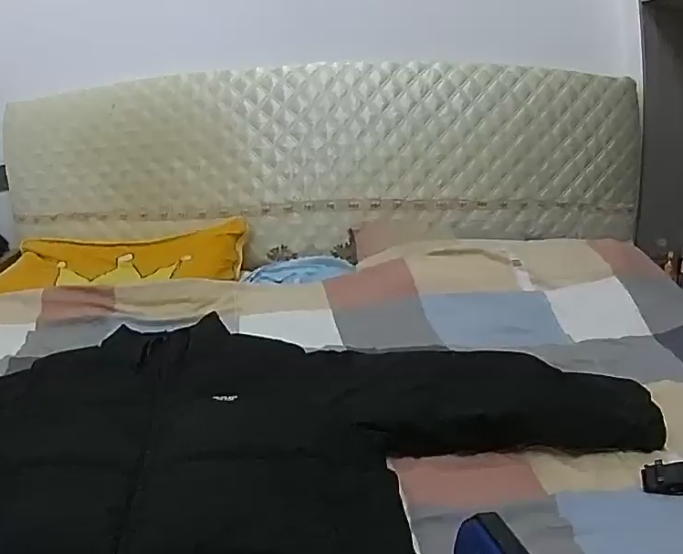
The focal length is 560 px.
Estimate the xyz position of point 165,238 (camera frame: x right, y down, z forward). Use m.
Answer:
(-0.436, -0.102, 1.362)

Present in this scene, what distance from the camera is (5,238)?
62.95 inches

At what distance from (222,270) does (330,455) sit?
72.2 centimetres

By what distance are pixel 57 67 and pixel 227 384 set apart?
118.6cm

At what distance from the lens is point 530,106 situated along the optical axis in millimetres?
1341

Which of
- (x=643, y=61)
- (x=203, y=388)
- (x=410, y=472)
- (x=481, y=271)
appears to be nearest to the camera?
(x=410, y=472)

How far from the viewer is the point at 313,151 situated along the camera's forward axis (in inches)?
55.16

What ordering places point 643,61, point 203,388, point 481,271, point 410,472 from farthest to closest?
point 643,61 > point 481,271 > point 203,388 > point 410,472

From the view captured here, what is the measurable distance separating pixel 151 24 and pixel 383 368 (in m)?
1.157

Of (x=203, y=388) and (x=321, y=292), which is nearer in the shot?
(x=203, y=388)

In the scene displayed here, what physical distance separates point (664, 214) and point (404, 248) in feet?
2.767

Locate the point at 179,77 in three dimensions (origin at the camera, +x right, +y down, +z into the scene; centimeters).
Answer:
(-39.5, -53.0, 135.7)

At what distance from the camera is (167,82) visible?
53.30 inches

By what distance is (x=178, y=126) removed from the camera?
1.382m

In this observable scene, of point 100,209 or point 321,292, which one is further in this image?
point 100,209

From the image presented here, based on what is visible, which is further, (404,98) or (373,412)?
(404,98)

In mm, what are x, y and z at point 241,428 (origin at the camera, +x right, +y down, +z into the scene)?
(-121, 186, 667)

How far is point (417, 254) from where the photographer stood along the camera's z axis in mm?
1207

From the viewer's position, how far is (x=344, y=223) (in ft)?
4.727

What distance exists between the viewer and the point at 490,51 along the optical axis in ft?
4.592

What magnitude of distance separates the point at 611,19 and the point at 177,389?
1.498 metres

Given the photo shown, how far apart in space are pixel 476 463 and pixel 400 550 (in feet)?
0.750

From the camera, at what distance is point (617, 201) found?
1405 millimetres
